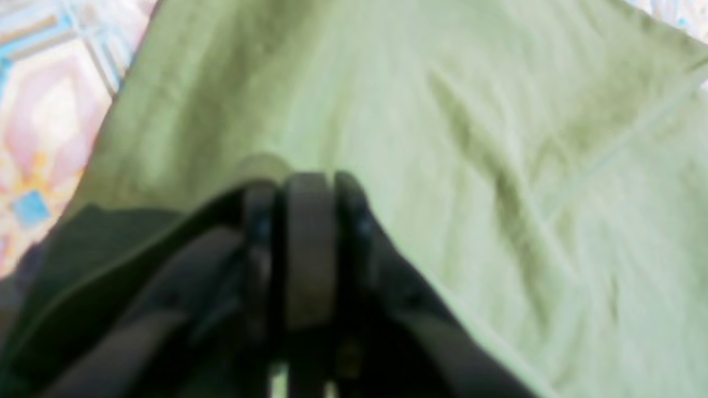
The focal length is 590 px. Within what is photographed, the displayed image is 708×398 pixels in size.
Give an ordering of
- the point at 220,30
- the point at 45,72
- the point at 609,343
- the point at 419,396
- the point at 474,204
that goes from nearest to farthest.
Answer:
1. the point at 419,396
2. the point at 45,72
3. the point at 220,30
4. the point at 474,204
5. the point at 609,343

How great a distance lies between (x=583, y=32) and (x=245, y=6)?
7.58 inches

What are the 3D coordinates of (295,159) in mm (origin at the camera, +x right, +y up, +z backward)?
(-19, 13, -190)

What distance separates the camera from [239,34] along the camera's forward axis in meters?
0.181

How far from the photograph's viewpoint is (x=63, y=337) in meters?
0.128

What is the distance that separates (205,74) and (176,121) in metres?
0.018

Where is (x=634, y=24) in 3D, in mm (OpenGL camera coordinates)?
(149, 93, -336)

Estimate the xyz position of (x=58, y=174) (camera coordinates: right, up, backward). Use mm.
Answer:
(-75, 6, -144)

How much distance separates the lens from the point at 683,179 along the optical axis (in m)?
0.369

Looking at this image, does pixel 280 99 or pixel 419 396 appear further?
pixel 280 99

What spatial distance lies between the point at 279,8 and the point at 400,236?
9.0 cm

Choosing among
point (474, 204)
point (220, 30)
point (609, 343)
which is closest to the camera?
point (220, 30)

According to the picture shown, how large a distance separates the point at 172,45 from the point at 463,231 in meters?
0.133

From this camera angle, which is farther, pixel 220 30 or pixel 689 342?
pixel 689 342

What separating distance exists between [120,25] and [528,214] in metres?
0.186

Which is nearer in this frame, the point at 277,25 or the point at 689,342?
the point at 277,25

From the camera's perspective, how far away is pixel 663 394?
337mm

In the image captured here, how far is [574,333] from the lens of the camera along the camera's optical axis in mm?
285

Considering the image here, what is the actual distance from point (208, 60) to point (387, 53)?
73 mm

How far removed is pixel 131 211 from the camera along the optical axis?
154 mm

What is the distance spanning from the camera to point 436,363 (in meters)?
0.074

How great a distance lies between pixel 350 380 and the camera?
10.1 centimetres

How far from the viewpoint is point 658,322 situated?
1.110 feet
